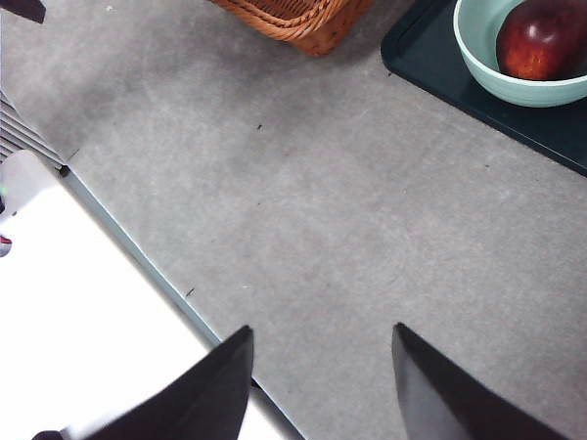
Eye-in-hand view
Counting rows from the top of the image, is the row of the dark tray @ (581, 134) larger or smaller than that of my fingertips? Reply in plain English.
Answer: The row number is smaller for the dark tray @ (581, 134).
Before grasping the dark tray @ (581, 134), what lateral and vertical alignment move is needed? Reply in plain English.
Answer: The lateral and vertical move bringing the gripper in line with the dark tray is 7.0 inches to the right and 1.0 inches up.
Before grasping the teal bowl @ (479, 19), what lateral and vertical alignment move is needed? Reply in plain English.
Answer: The lateral and vertical move bringing the gripper in line with the teal bowl is 4.5 inches to the right and 4.0 inches up.
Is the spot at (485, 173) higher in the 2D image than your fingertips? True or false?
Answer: True.
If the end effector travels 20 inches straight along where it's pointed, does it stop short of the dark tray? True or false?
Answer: False.
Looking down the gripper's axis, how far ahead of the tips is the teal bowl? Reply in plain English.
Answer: For the fingertips to be even with the teal bowl, the arm must advance 9.9 inches.
